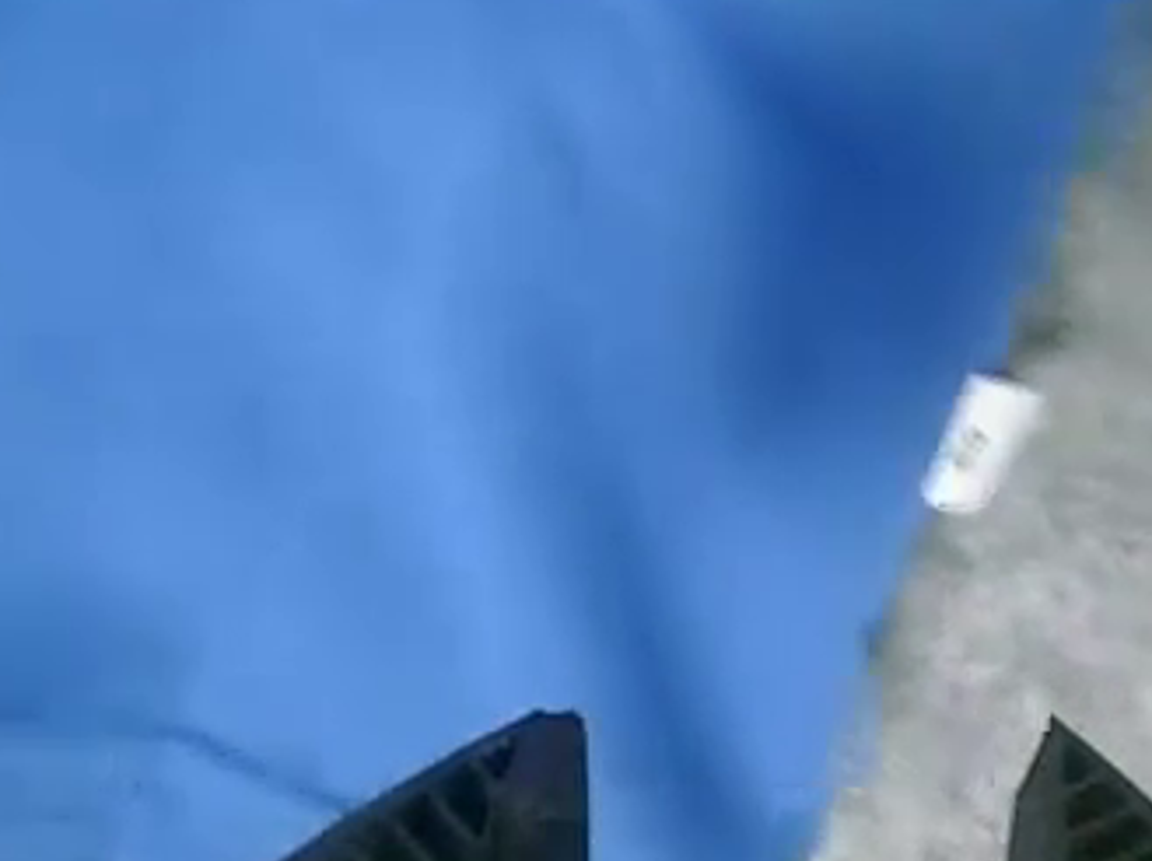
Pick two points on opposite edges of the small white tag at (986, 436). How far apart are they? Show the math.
True span ≈ 1.6 cm
Opposite edges: (957, 512), (1010, 378)
Span in the image = √((1010 − 957)² + (512 − 378)²) = 144 px
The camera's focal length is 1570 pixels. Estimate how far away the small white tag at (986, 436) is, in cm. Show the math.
Distance = focal length × true span ÷ span in the image = 1570 × 1.6 ÷ 144 = 17.4 cm
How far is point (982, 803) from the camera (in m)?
0.185
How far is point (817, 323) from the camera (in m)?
0.174
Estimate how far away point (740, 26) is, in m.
0.168
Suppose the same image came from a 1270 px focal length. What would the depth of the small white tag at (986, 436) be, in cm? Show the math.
Distance = focal length × true span ÷ span in the image = 1270 × 1.6 ÷ 144 = 14.1 cm
